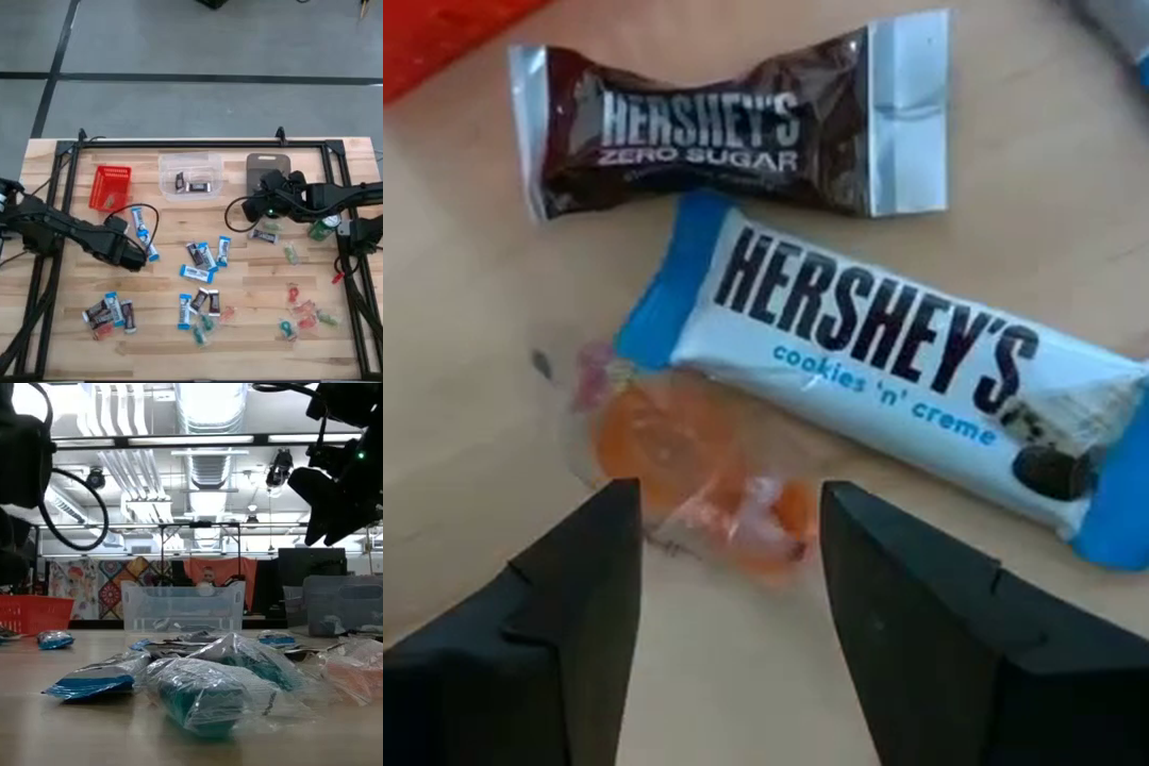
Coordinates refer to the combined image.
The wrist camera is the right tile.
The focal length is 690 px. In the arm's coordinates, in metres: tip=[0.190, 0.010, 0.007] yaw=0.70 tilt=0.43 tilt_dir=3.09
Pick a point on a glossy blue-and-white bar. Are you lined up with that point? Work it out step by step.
Glossy blue-and-white bar: pixel (920, 371)
Going straight down, the gripper lands at: (750, 494)
Error right in the image ≈ 0.027 m
Error up in the image ≈ 0.021 m
Image right, in the arm's axes = (cos(yaw), sin(yaw)) = (cos(0.70), sin(0.70)) = (0.765, 0.644)
Image up, in the arm's axes = (-sin(yaw), cos(yaw)) = (-0.644, 0.765)
Move = error right × image right + error up × image up = 0.027 × (0.765, 0.644) + 0.021 × (-0.644, 0.765) = (0.007, 0.033) m
Goal = tip + move = (0.190, 0.010) + (0.007, 0.033) = (0.197, 0.043) m
Length of the move = √(0.007² + 0.033²) = 0.034 m
Lined up (within 0.02 m)? 0.034 ≥ 0.02, so no
